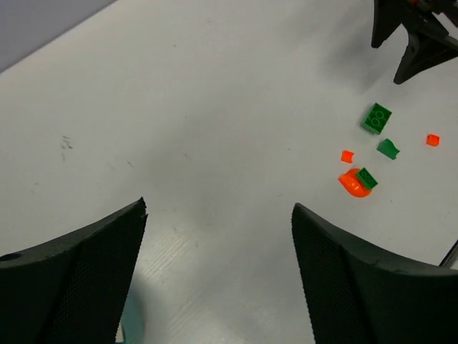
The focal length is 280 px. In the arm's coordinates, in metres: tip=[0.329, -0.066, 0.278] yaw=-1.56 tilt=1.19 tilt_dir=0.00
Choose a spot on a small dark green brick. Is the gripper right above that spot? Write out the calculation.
Small dark green brick: pixel (367, 178)
Going straight down, the gripper lands at: (219, 242)
Gap right in the image ≈ 0.220 m
Gap up in the image ≈ 0.095 m
Image right, in the arm's axes = (cos(yaw), sin(yaw)) = (cos(-1.56), sin(-1.56)) = (0.011, -1.000)
Image up, in the arm's axes = (-sin(yaw), cos(yaw)) = (1.000, 0.011)
Move = gap right * image right + gap up * image up = 0.220 * (0.011, -1.000) + 0.095 * (1.000, 0.011) = (0.097, -0.219) m
Goal = tip + move = (0.329, -0.066) + (0.097, -0.219) = (0.426, -0.285) m
Distance to move = sqrt(0.097^2 + (-0.219)^2) = 0.240 m
Lined up (within 0.02 m)? 0.240 >= 0.02, so no
